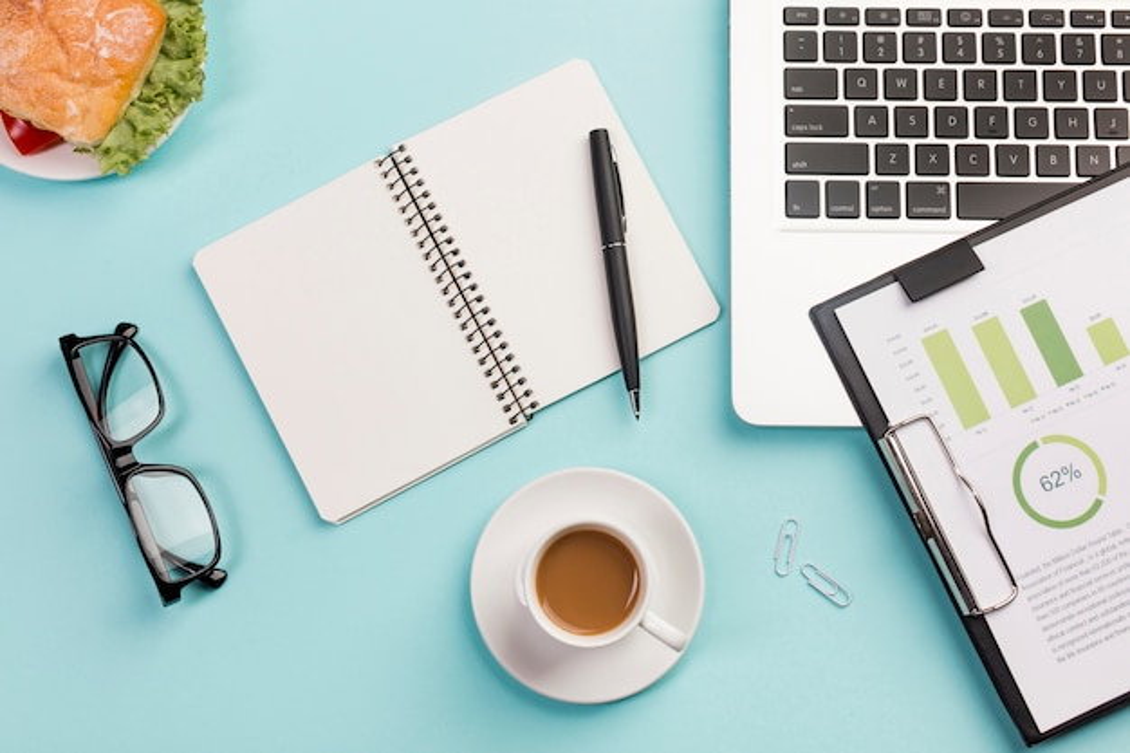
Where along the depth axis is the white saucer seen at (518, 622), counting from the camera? ~0.824 m
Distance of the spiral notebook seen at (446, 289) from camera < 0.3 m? no
